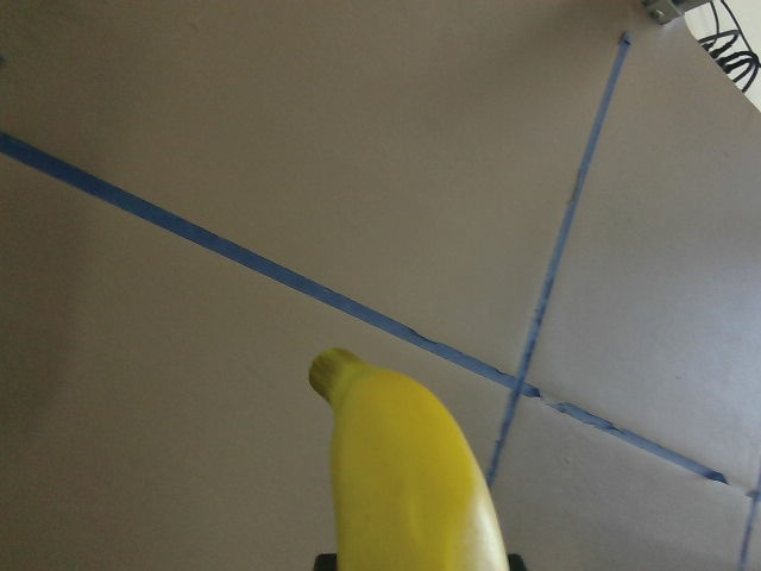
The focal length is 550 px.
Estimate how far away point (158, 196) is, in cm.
31.8
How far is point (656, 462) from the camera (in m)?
0.543
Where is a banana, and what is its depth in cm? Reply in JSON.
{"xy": [413, 506], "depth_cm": 12.4}
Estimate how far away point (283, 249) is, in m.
0.354
